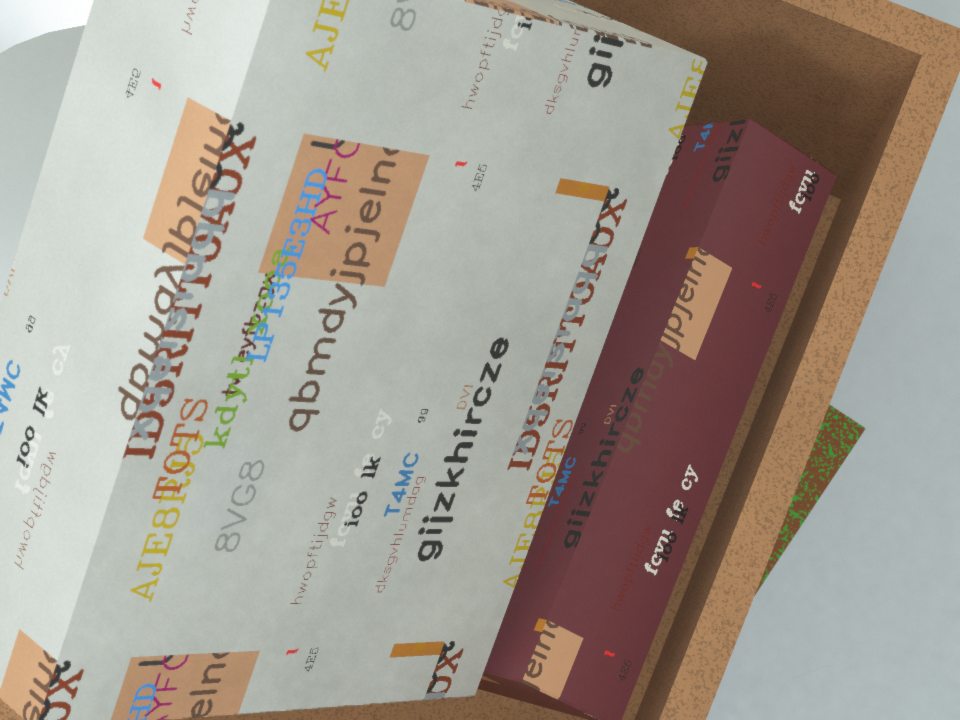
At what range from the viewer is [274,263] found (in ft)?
1.878

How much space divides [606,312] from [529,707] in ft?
0.723

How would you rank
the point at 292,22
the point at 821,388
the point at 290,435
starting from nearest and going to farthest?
the point at 292,22 → the point at 290,435 → the point at 821,388

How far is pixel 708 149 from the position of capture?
0.737 metres

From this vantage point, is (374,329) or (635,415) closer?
(374,329)

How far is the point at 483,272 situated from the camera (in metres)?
0.627

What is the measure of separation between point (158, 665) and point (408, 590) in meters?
0.086

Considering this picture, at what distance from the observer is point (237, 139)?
0.548 metres

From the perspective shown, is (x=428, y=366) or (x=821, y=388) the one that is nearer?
(x=428, y=366)

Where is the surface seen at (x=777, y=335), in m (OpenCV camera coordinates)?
(0.109, -0.009, 0.867)

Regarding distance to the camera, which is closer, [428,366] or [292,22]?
[292,22]

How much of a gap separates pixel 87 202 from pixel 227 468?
7.4cm

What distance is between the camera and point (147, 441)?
567 mm

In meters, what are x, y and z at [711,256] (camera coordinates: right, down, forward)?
(0.070, -0.031, 0.718)

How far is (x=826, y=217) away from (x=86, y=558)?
1.284 feet

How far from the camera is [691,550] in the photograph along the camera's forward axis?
2.796 ft

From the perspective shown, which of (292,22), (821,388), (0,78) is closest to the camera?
(292,22)

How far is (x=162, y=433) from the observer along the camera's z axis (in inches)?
22.42

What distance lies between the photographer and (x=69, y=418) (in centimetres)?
57.8

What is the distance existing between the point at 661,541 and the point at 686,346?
59mm

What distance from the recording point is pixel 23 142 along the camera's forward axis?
0.751m

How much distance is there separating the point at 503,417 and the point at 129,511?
12.6 centimetres

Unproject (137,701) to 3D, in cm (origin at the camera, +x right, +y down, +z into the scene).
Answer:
(-8.7, 8.7, 60.1)
